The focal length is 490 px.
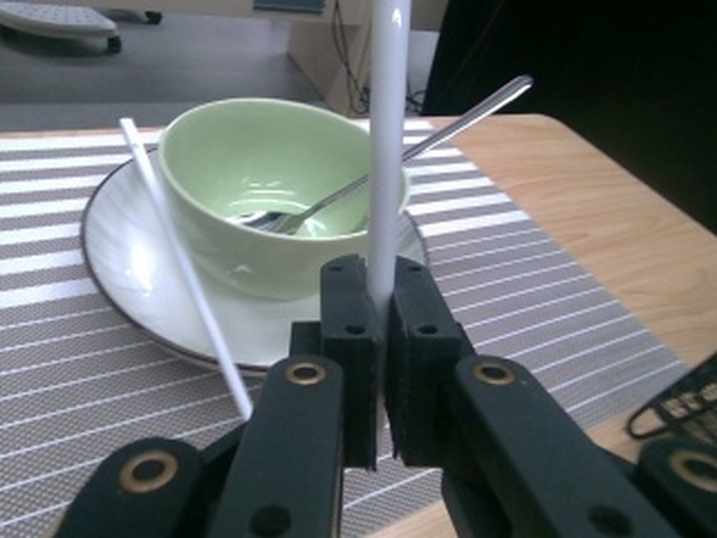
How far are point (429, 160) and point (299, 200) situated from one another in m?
0.164

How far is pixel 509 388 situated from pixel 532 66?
1.353m

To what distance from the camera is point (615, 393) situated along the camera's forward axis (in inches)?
11.01

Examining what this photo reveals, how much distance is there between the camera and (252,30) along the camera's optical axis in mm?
1984

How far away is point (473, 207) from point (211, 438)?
26.1cm

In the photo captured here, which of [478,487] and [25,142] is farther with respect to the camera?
[25,142]

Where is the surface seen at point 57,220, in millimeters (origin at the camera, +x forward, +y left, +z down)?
(262, 172, -27)

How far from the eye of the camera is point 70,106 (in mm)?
1301

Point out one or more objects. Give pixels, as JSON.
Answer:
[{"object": "white stick", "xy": [386, 135]}]

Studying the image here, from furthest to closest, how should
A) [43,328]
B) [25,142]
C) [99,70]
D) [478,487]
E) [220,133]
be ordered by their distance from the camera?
[99,70]
[25,142]
[220,133]
[43,328]
[478,487]

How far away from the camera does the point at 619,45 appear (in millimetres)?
1062

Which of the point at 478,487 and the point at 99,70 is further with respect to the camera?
the point at 99,70

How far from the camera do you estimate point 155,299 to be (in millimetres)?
233

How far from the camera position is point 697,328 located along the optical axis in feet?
1.122

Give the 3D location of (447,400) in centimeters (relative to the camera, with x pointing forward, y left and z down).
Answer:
(7.8, -1.4, 2.1)

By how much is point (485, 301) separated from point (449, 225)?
0.071 meters

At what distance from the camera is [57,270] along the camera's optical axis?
239 millimetres

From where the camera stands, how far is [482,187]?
404 mm
